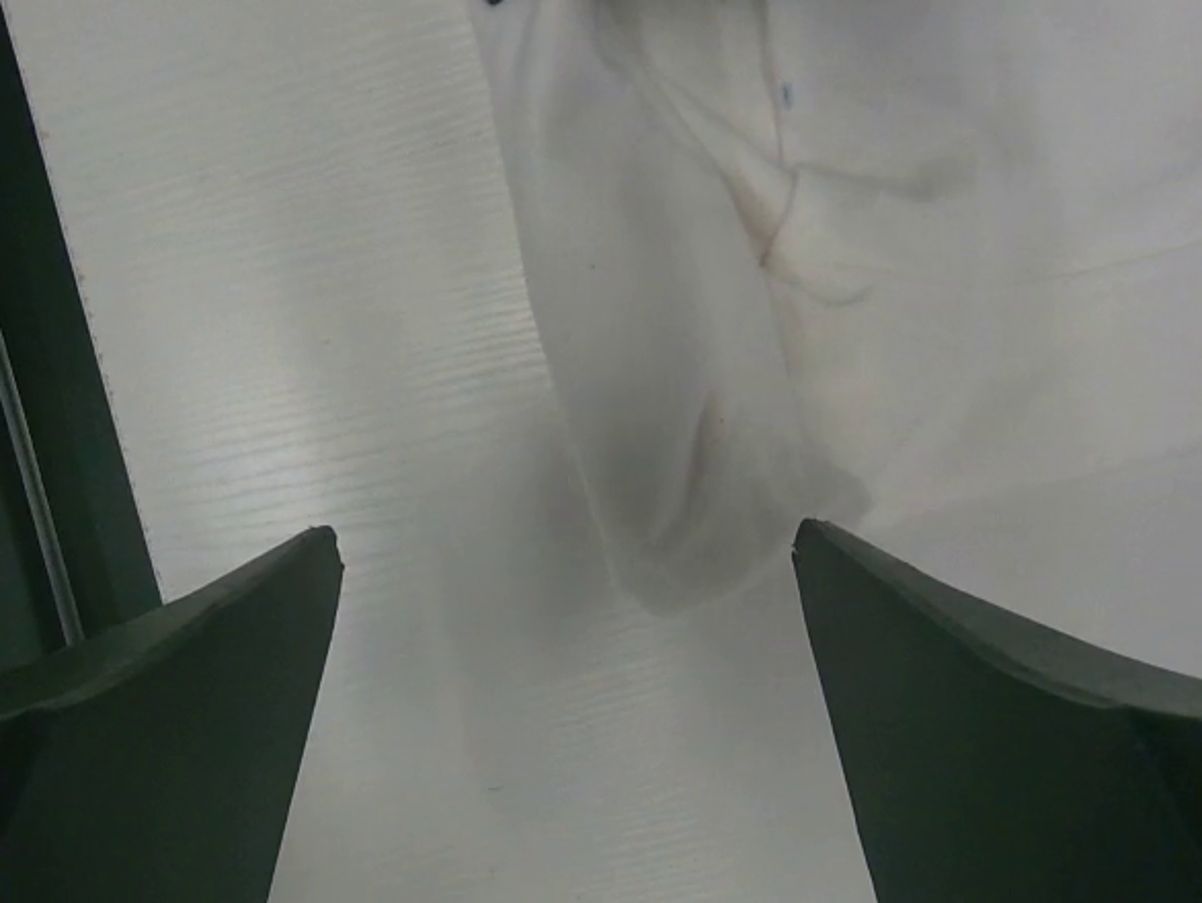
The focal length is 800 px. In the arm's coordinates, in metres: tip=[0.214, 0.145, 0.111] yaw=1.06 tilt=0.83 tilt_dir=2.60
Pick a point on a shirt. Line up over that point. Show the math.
Shirt: pixel (704, 495)
Going straight down, the gripper lands at: (564, 482)
Gap right in the picture ≈ 0.042 m
Gap up in the picture ≈ -0.003 m
Picture right, in the arm's axes = (cos(yaw), sin(yaw)) = (cos(1.06), sin(1.06)) = (0.489, 0.872)
Picture up, in the arm's axes = (-sin(yaw), cos(yaw)) = (-0.872, 0.489)
Move = gap right × picture right + gap up × picture up = 0.042 × (0.489, 0.872) + (-0.003) × (-0.872, 0.489) = (0.023, 0.035) m
New position = tip + move = (0.214, 0.145) + (0.023, 0.035) = (0.237, 0.180) m
Distance to move = √(0.023² + 0.035²) = 0.042 m
Lined up to begin with (within 0.02 m)? 0.042 ≥ 0.02, so no
